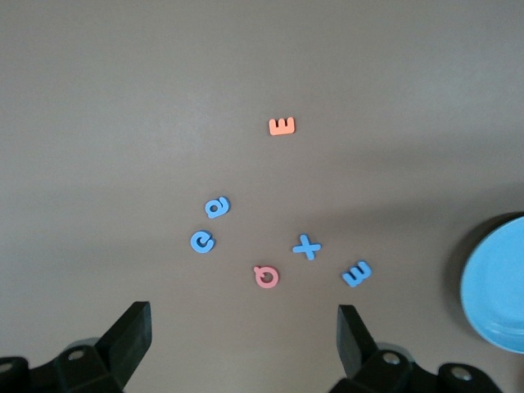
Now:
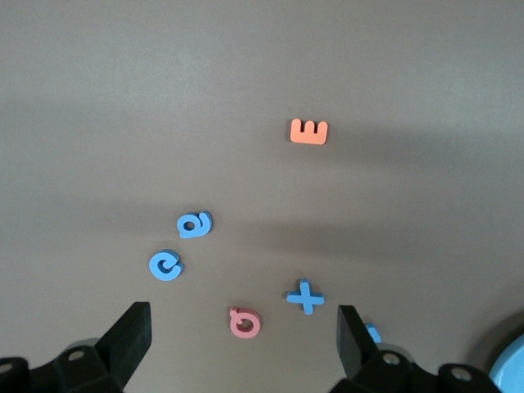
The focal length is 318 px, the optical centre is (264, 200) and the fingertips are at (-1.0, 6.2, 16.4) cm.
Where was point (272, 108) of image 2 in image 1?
[254, 115]
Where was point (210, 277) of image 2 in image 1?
[235, 244]
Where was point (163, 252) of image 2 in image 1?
[199, 232]
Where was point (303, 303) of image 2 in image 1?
[305, 251]
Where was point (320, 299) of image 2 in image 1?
[317, 246]
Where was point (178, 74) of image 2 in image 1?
[190, 107]
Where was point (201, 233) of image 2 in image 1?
[223, 212]
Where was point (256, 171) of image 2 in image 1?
[252, 160]
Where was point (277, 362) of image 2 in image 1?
[296, 304]
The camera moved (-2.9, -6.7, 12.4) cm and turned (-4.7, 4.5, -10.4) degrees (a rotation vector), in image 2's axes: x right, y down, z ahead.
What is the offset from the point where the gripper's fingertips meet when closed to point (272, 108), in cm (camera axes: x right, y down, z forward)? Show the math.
Match in image 1: (254, 115)
Lens distortion: small
Corrected for the turn = (254, 115) rotated by (4.7, -4.5, 10.4) degrees = (247, 83)
Parallax in x = 247 − 272 = -25 px
Pixels from centre = 247 − 264 = -17 px
Depth = (focal length × move right − pixels from centre × move ahead) ÷ parallax = (318 × (-2.9) − (-17) × 12.4) ÷ (-25) = (-922.2 − (-210.8)) ÷ (-25) = -711.4 ÷ (-25) = 28.5 cm
Right of the camera = (x − centre x) × depth ÷ focal length = (272 − 264) × 28.5 ÷ 318 = 0.7 cm
Down from the camera = (y − centre y) × depth ÷ focal length = (108 − 200) × 28.5 ÷ 318 = -8.2 cm
From the fingertips = (right, down, depth) − fingertips = (0.7, -8.2, 28.5) − (-1.0, 6.2, 16.4) = (1.7, -14.4, 12.1) cm
If I closed now, would that point be between the fingertips? no
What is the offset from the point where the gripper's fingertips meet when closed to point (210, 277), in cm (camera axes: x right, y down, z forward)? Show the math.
Match in image 1: (235, 244)
Lens distortion: small
Corrected for the turn = (235, 244) rotated by (4.7, -4.5, 10.4) degrees = (205, 210)
Parallax in y = 210 − 277 = -67 px
Pixels from centre = 210 − 200 = 10 px
Depth = (focal length × move down − pixels from centre × move ahead) ÷ parallax = (318 × (-6.7) − 10 × 12.4) ÷ (-67) = (-2130.6 − 124) ÷ (-67) = -2254.6 ÷ (-67) = 33.7 cm
Right of the camera ≈ -5.7 cm
Down from the camera ≈ 8.3 cm
From the fingertips = (right, down, depth) − fingertips = (-5.7, 8.3, 33.7) − (-1.0, 6.2, 16.4) = (-4.7, 2.1, 17.3) cm
If I closed now, would that point be between the fingertips? no
